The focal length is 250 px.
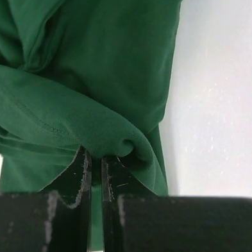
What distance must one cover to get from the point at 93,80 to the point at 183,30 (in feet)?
0.25

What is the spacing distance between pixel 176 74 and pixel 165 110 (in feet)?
0.10

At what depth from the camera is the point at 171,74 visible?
0.19 m

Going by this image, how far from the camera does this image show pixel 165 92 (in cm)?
18.5

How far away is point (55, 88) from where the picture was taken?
156mm

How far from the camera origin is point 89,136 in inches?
4.94

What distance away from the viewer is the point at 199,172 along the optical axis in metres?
0.23

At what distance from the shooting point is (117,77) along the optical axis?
0.18 m

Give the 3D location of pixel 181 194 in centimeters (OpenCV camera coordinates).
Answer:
(5.1, 6.3, 24.0)

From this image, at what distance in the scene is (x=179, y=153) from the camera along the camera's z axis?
0.738 ft

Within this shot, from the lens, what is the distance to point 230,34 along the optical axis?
18.5cm

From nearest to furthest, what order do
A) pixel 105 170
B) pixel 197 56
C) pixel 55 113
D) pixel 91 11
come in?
pixel 105 170 → pixel 55 113 → pixel 91 11 → pixel 197 56

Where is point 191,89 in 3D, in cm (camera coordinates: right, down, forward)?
(5.1, -2.8, 20.3)

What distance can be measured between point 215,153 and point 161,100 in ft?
0.25

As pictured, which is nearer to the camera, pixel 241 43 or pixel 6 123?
pixel 6 123

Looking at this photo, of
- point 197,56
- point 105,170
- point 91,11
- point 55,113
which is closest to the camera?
point 105,170

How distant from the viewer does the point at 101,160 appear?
11.3 centimetres

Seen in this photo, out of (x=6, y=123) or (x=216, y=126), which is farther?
(x=216, y=126)

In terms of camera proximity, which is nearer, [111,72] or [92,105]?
[92,105]

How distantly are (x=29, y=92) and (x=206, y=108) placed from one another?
0.448 ft

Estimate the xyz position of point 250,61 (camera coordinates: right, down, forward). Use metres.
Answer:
(0.090, -0.047, 0.190)

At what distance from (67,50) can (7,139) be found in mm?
80

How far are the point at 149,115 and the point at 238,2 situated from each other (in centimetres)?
9.8
